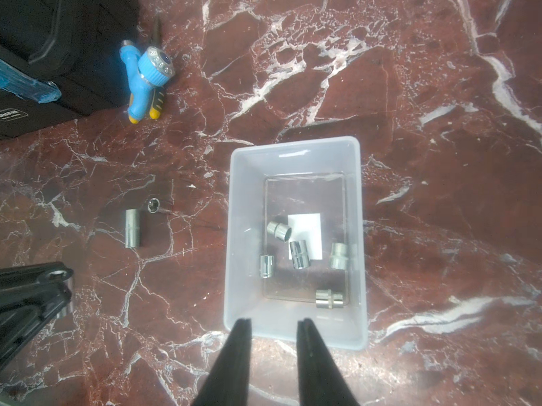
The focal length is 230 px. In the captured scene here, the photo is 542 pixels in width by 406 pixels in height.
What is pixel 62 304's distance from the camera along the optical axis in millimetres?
142

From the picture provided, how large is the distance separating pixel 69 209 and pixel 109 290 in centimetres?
14.9

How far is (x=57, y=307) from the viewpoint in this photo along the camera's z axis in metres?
0.141

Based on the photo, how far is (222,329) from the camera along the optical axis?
0.263 meters

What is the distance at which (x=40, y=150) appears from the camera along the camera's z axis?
405 mm

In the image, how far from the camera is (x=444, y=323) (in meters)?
0.204

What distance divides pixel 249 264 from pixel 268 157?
0.099 meters

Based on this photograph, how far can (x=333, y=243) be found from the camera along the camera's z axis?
0.226 meters

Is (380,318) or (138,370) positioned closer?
(380,318)

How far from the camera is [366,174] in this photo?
240 mm

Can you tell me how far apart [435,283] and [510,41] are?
229 mm

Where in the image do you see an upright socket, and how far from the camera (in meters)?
(153,203), 0.304 meters

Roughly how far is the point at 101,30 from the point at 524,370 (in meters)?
0.561

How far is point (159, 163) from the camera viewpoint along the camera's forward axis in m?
0.323

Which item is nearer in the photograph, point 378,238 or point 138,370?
point 378,238

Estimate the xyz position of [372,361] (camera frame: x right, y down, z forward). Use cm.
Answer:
(9.5, 13.8, 21.6)

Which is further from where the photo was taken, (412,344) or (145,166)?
(145,166)

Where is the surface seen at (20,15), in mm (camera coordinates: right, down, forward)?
(-249, -173, 225)
